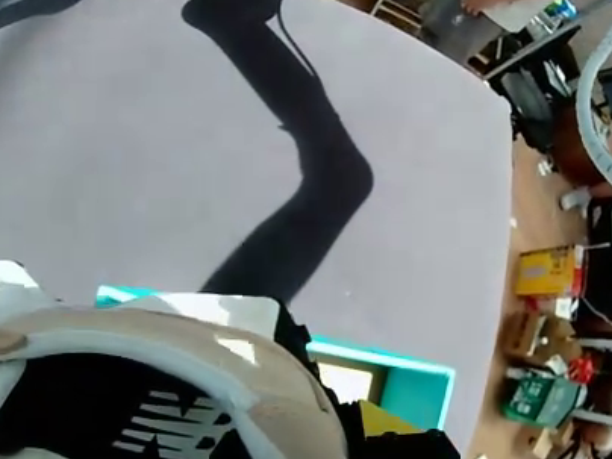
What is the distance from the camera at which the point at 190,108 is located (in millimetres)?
428

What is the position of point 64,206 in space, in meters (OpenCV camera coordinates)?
(-0.334, -0.046, 0.351)

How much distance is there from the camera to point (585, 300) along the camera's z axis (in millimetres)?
1476

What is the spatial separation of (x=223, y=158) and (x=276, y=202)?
0.097m

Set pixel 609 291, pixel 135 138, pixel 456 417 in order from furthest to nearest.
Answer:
1. pixel 609 291
2. pixel 456 417
3. pixel 135 138

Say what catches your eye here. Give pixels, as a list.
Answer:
- beige shoe (129,364)

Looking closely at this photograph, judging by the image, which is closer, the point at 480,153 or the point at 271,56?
the point at 271,56

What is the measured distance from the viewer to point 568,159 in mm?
1806

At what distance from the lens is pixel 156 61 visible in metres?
0.427

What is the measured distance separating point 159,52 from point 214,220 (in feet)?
1.023

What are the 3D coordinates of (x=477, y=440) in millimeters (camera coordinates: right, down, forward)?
(919, 1113, 1266)

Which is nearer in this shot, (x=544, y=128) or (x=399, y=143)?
(x=399, y=143)

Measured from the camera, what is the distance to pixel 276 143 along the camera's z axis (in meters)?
0.453

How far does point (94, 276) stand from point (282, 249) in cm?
25.7

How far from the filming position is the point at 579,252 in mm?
1193

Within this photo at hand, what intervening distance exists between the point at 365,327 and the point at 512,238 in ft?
5.261

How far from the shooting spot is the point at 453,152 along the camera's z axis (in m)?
0.554

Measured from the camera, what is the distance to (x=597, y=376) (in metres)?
1.338
